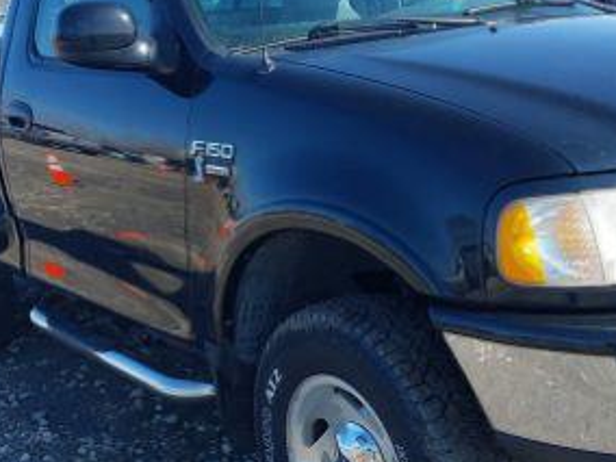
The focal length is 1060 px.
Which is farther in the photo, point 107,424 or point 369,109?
point 107,424

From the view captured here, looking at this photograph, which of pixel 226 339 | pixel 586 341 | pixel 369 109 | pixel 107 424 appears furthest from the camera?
pixel 107 424

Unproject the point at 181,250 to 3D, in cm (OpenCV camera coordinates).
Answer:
(-41, 6, 342)

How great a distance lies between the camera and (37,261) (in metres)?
4.42

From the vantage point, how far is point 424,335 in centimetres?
268

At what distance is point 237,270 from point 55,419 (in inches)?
69.5

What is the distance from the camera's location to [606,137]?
2.42 metres

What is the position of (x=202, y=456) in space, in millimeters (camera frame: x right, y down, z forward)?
(-406, 872, 4084)

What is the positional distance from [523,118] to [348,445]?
104 centimetres

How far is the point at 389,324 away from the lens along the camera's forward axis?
2.72 m

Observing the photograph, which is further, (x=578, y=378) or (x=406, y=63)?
(x=406, y=63)

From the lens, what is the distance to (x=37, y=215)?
4.30m

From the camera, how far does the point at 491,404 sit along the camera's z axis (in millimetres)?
2454

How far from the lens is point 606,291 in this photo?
2.33 m

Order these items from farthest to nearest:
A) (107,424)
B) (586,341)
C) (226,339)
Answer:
(107,424) > (226,339) > (586,341)

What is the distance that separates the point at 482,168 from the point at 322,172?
493 mm

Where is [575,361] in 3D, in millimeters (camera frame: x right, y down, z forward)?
(588, 286, 2312)

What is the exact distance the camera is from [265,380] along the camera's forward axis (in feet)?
10.1

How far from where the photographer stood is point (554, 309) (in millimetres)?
2375

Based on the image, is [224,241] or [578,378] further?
[224,241]

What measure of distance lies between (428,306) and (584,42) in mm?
1092

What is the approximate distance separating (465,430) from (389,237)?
0.52m

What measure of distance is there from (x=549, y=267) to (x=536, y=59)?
2.67 feet
